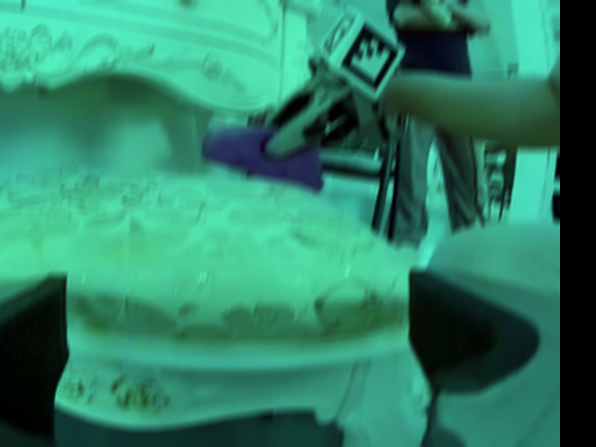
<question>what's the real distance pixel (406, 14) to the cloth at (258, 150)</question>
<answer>39.4 inches</answer>
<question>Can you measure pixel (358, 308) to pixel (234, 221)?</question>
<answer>3.1 inches</answer>
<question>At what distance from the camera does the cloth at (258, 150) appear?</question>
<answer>12.2 inches</answer>
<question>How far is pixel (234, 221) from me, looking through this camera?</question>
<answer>6.0 inches</answer>
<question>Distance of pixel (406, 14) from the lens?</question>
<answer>31.1 inches</answer>
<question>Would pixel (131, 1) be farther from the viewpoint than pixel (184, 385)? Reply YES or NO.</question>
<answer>YES</answer>
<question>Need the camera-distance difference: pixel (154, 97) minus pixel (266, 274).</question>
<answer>16.6 inches</answer>
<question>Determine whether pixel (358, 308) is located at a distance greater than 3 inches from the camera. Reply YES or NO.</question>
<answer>YES</answer>
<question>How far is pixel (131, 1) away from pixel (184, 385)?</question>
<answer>15.0 inches</answer>
